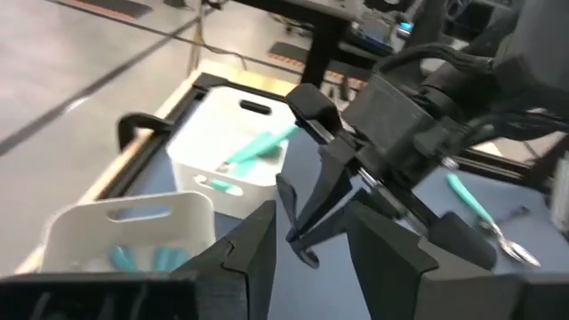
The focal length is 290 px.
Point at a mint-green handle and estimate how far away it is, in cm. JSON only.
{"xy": [457, 186], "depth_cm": 53.2}
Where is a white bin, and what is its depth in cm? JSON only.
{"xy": [84, 234], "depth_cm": 26.9}
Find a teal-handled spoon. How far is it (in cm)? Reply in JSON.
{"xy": [516, 252], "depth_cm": 45.5}
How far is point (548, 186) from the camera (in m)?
0.584
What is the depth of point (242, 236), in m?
0.074
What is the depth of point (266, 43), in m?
2.951
